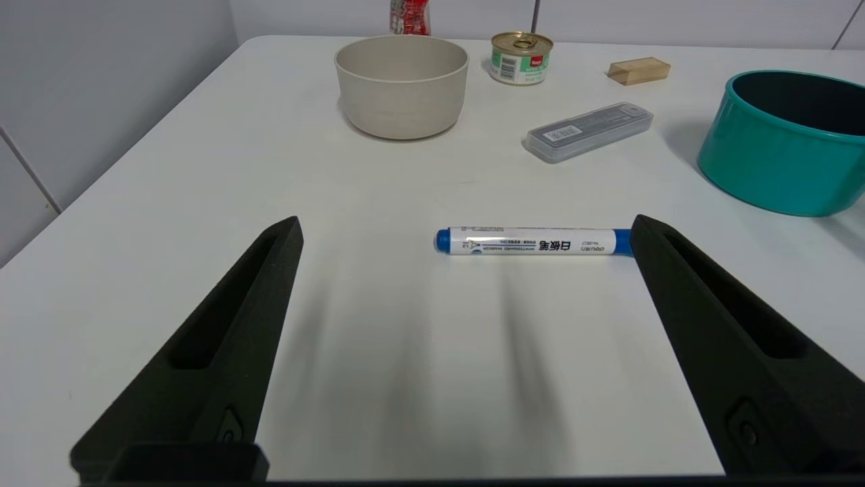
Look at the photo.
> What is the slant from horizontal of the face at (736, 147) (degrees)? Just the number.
85
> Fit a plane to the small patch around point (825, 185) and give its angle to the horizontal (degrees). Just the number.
84
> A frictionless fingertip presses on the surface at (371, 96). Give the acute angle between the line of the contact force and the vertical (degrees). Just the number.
81
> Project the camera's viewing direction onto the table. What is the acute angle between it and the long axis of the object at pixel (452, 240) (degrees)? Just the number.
90
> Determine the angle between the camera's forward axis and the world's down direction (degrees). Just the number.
49
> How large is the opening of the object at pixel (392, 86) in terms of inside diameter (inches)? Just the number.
4
